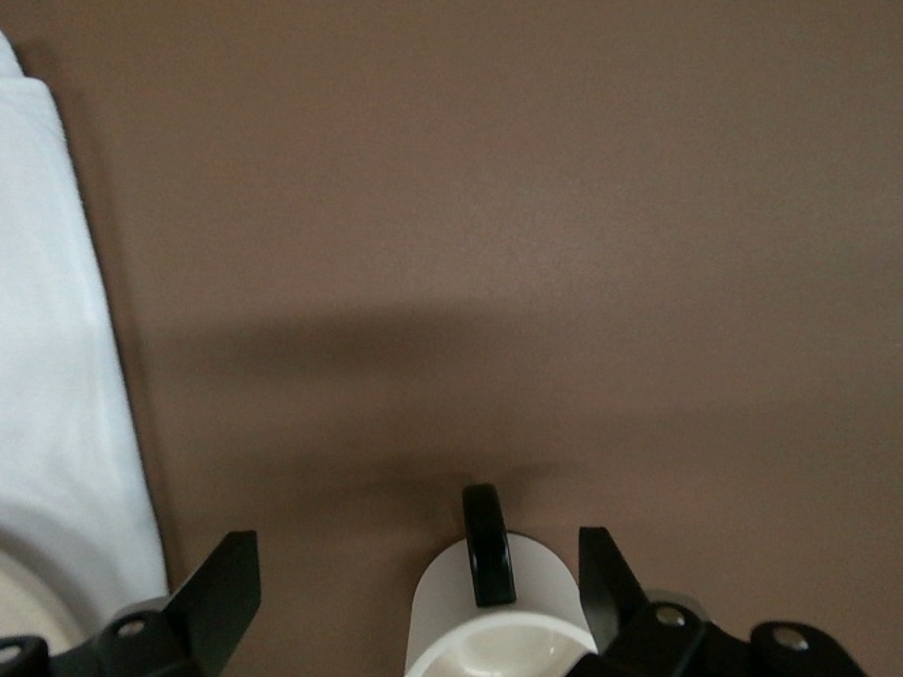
**Question:** How far to go forward till I'm level with the mug seen at (x=477, y=626) (inches)? Leave out the unit.
**Answer:** 1.5

**Question:** Up-down offset from the TCP line to the mug seen at (x=477, y=626), per the wrist camera (inches)? Leave out the unit. Use signs: + is up.
**Answer:** -2.2

**Question:** how far left or right do the fingers have to go to be in line with the mug seen at (x=477, y=626)
Use inches. Leave out the unit. Count right as positive.
**Answer:** 0.8

